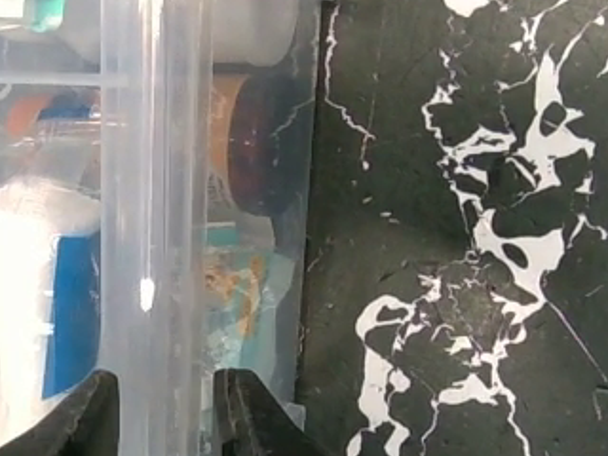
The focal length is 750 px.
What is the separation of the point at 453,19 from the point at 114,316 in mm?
150

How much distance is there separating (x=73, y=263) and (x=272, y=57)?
0.332ft

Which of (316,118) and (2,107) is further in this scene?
(316,118)

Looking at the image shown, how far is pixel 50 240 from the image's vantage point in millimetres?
143

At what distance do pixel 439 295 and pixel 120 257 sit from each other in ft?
0.465

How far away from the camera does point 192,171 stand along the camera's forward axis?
144 mm

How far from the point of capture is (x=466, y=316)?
0.256m

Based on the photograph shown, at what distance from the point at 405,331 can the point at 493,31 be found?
3.93 inches

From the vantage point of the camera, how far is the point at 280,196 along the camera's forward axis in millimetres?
240

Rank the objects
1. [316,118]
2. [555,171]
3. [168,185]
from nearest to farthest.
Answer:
[168,185] → [555,171] → [316,118]

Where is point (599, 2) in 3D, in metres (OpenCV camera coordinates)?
(0.082, -0.063, 0.229)

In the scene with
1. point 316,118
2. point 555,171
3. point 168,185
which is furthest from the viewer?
point 316,118

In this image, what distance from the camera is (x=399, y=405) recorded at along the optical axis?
0.883ft

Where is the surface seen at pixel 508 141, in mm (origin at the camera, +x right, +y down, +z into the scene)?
(62, -26, 243)

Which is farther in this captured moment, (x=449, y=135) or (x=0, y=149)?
(x=449, y=135)

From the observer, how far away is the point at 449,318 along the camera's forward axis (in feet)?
0.846

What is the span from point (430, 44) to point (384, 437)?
0.136 meters

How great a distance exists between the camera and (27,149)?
14.6cm

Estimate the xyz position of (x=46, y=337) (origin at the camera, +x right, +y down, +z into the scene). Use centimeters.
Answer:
(-5.3, 2.2, 14.7)

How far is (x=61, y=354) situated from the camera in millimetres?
148

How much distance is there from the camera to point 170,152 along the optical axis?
0.458ft

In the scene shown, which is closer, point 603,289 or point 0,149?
point 0,149

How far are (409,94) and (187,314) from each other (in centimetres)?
12.9
